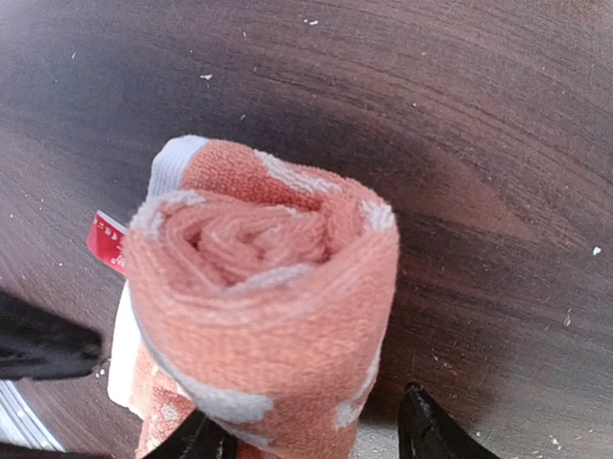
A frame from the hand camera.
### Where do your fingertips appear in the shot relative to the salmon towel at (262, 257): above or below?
below

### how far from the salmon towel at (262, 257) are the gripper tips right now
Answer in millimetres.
roughly 61 millimetres

